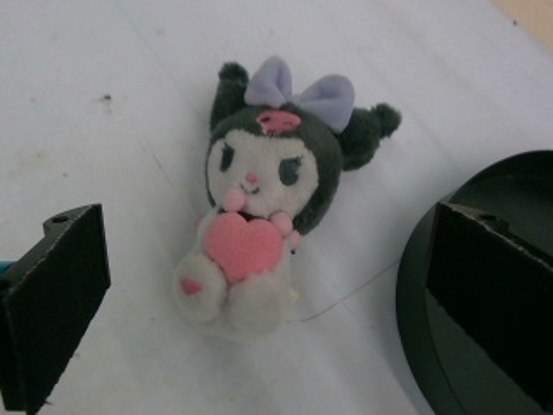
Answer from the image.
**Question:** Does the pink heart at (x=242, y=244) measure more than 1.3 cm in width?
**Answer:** yes

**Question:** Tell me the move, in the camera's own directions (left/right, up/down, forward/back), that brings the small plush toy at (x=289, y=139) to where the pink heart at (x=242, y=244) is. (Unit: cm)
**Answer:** 2.0 left, 4.1 down and 1.5 back

